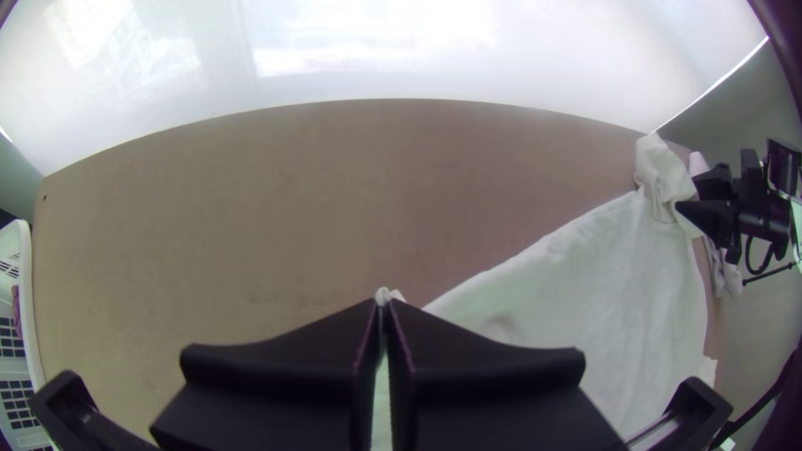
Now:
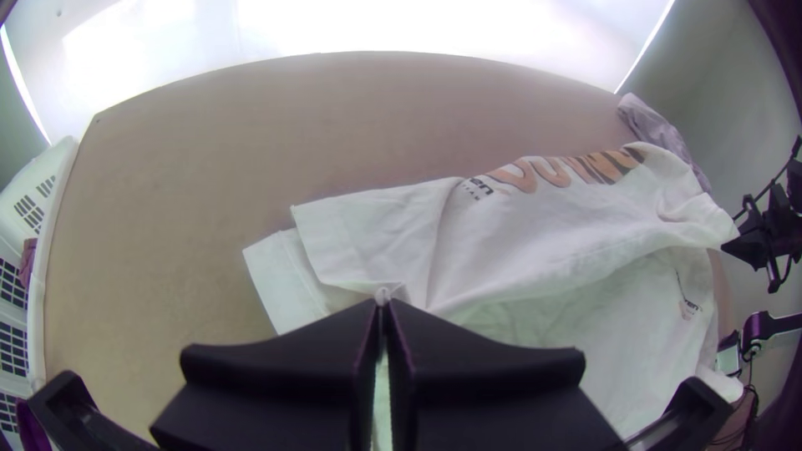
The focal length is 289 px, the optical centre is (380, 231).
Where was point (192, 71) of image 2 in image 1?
[171, 67]
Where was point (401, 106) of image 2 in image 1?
[491, 258]
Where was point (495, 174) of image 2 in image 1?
hidden
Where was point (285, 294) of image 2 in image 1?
out of view
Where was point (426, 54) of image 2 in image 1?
[521, 112]
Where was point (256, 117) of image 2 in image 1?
[261, 282]
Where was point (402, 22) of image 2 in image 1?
[469, 13]
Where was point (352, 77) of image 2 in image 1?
[418, 178]
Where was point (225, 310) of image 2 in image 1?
out of view
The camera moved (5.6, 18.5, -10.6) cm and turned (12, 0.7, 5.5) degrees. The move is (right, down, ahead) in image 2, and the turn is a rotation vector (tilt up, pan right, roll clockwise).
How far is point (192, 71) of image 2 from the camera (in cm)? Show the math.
In image 1: (171, 67)
Lens distortion: too large to triangulate
Estimated depth ≈ 43.9 cm
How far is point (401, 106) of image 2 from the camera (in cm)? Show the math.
In image 1: (491, 258)
Lens distortion: too large to triangulate
Estimated depth ≈ 28.9 cm
